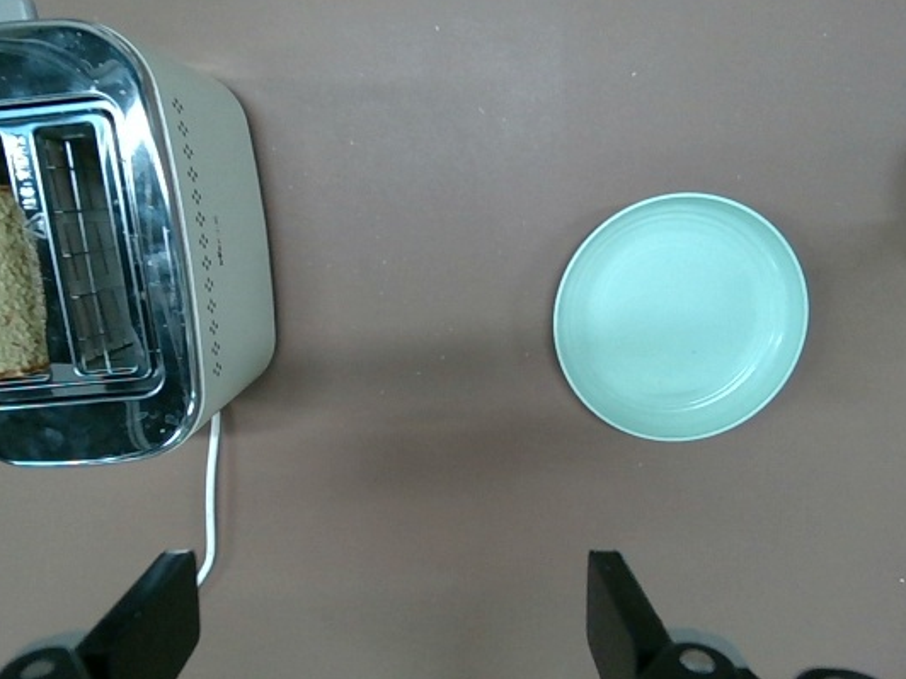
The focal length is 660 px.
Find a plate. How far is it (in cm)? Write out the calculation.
Pixel: (682, 300)
Endpoints: (554, 316), (808, 316)
Span in pixels = 808 - 554 = 254 px
Real span ≈ 19.9 cm
Distance = focal length · real span / span in pixels = 660 · 19.9 / 254 = 51.7 cm
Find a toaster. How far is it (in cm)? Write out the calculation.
Pixel: (121, 150)
Endpoints: (47, 21), (129, 457)
Span in pixels = √((129 - 47)² + (457 - 21)²) = 444 px
Real span ≈ 24.3 cm
Distance = focal length · real span / span in pixels = 660 · 24.3 / 444 = 36.1 cm
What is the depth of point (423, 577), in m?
0.590
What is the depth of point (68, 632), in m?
0.609
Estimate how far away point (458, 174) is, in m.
0.527
